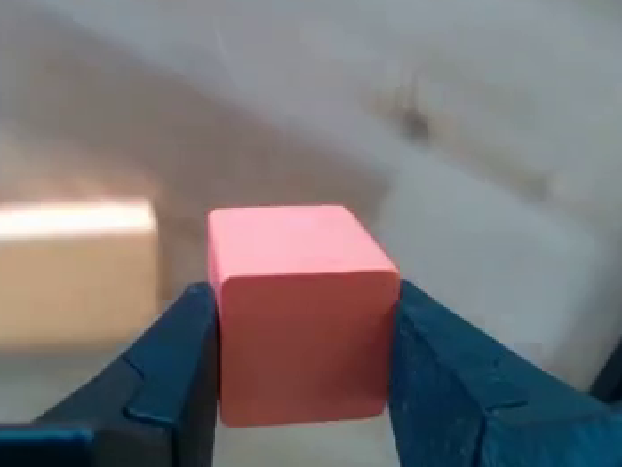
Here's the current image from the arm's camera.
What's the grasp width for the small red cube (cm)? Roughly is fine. 3 cm
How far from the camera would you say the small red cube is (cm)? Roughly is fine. 9 cm
